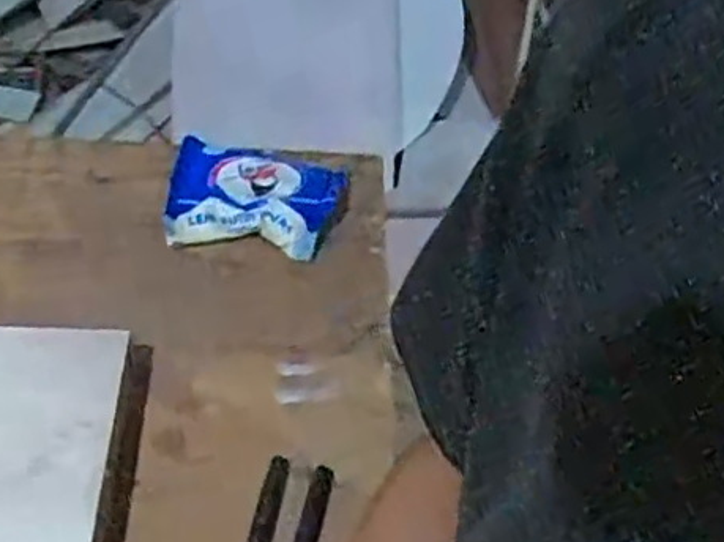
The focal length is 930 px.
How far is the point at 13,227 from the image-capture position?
0.853m

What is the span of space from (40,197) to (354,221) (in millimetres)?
302

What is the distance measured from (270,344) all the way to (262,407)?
6.8 cm

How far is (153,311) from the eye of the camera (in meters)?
0.796

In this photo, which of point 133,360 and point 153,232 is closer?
point 133,360

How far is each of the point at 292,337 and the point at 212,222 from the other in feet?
0.483

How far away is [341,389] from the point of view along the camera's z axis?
30.06 inches

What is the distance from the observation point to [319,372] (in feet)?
2.540

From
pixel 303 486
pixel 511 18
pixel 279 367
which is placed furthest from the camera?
pixel 511 18

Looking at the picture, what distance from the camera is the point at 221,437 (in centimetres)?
72.2

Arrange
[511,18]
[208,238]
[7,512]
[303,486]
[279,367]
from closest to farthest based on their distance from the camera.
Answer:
[7,512] < [303,486] < [279,367] < [208,238] < [511,18]

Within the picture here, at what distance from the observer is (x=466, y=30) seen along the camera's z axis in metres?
2.223

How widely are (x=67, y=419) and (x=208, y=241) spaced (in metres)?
0.247

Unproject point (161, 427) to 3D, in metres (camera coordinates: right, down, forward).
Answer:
(-0.157, 0.123, 0.711)

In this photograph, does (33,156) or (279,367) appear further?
(33,156)

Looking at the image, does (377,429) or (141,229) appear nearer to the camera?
(377,429)

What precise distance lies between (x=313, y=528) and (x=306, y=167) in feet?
1.292

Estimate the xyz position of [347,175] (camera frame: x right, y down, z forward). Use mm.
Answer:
(-16, -95, 939)

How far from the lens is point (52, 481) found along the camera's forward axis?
629 millimetres

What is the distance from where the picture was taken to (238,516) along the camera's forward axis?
2.243 ft

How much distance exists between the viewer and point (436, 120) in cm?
221.1

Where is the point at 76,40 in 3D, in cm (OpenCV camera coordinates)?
(-68.5, -55.4, 219.7)

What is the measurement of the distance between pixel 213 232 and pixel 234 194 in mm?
49
